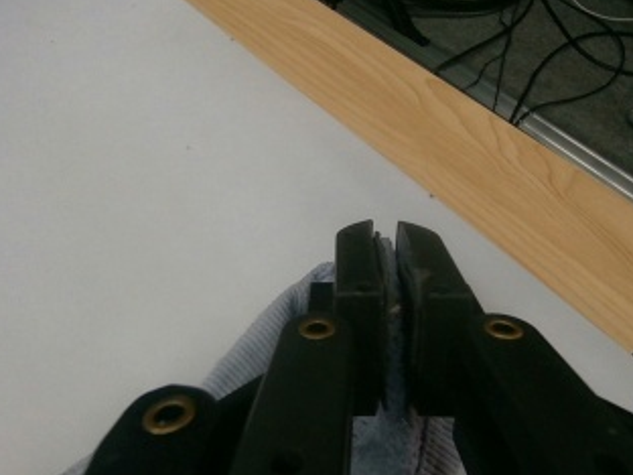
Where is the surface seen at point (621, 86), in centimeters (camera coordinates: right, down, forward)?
(84.4, -41.8, 116.6)

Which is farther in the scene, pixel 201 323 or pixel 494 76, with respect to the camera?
pixel 494 76

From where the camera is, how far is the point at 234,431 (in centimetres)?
6.3

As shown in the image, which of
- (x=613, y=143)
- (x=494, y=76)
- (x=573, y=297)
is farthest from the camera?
(x=494, y=76)

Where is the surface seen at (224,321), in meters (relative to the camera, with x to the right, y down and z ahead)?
(-0.045, 0.041, 0.220)

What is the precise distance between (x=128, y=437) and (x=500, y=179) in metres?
0.269

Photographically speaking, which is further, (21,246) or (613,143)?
(613,143)

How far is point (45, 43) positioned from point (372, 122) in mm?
261

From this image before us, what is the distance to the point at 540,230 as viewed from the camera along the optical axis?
25.6 centimetres

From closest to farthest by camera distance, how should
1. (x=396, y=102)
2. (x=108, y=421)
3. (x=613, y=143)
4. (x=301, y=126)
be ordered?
(x=108, y=421) → (x=301, y=126) → (x=396, y=102) → (x=613, y=143)

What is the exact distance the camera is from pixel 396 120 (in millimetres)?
309

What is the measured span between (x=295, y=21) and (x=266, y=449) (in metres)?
0.386

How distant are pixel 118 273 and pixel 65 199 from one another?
6.6 cm

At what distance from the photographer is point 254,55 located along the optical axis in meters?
0.325

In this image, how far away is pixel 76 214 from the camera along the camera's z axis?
0.857 feet

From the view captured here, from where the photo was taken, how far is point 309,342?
0.070 meters

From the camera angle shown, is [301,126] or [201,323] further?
[301,126]

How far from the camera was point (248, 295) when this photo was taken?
0.226 m

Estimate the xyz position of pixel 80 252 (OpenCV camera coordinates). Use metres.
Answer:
(-0.129, 0.008, 0.247)

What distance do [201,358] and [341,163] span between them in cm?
13.5

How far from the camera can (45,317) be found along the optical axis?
228 mm

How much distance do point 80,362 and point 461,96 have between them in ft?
0.957

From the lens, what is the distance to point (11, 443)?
198 millimetres
